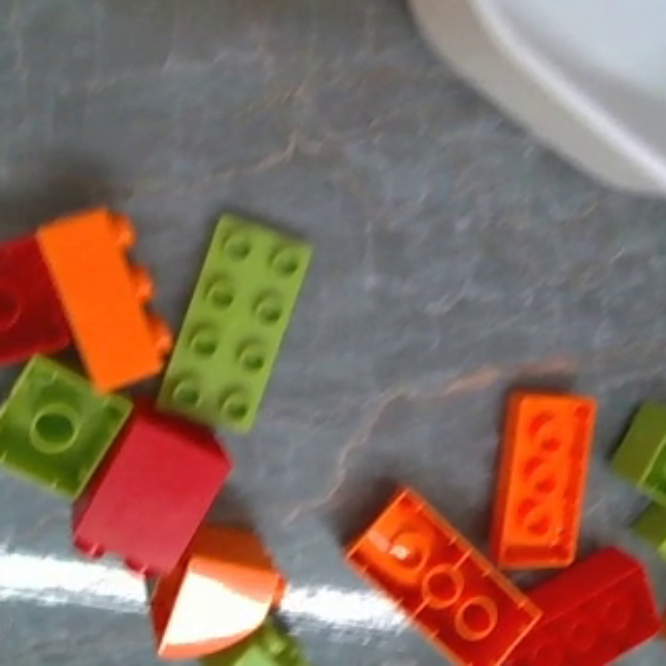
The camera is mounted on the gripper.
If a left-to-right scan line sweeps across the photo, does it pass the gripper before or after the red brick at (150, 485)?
After
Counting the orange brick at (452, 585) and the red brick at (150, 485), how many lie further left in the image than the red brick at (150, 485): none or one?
None
